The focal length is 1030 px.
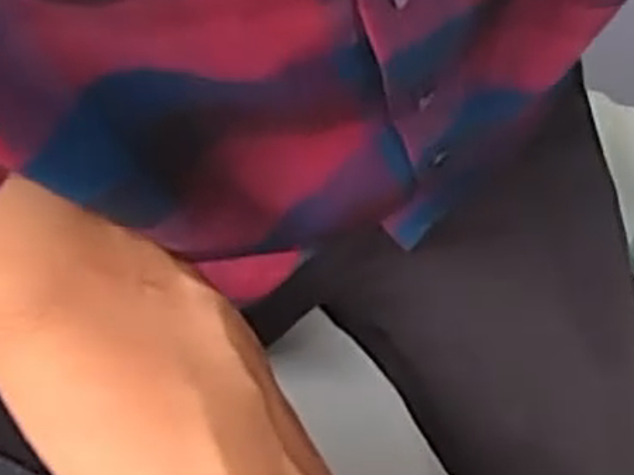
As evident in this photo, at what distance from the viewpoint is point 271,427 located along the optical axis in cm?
35.8

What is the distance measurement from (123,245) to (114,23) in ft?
0.369

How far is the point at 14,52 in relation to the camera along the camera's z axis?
313 mm

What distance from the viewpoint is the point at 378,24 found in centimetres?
31.5

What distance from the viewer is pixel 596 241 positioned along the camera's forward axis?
24.64 inches

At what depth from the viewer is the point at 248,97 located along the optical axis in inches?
14.06

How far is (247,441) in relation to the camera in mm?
351

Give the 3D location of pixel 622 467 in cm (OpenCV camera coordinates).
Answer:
(19.4, 14.6, 63.0)

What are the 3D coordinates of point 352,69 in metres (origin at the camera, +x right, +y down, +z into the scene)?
(0.013, -0.055, 0.347)

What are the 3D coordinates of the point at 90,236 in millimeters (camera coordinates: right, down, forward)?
(-80, 0, 378)

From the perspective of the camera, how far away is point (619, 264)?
63.2cm

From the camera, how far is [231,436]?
1.148ft

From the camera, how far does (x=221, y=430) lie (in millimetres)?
350

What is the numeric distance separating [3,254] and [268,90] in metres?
0.104

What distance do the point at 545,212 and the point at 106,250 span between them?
0.321 m
